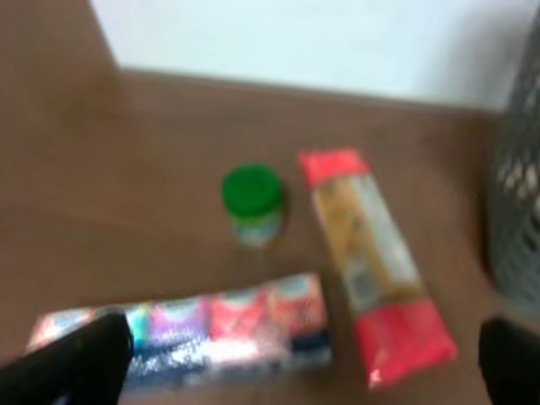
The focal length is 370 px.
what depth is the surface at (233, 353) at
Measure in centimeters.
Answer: 32.1
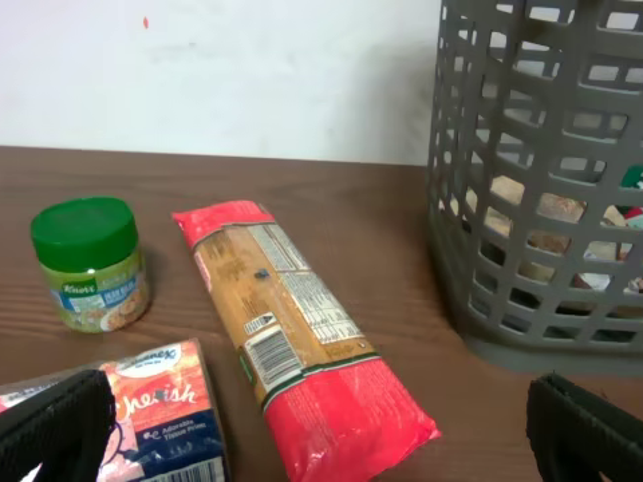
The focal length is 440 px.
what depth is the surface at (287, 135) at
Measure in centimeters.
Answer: 60.1
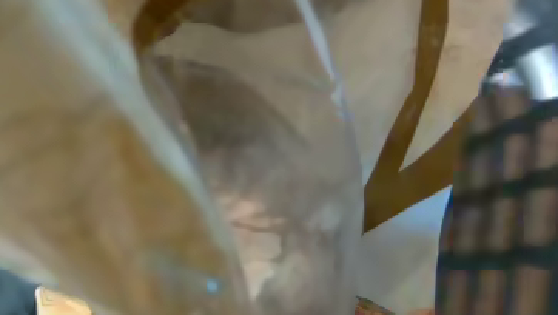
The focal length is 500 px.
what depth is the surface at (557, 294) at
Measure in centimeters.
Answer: 21.1
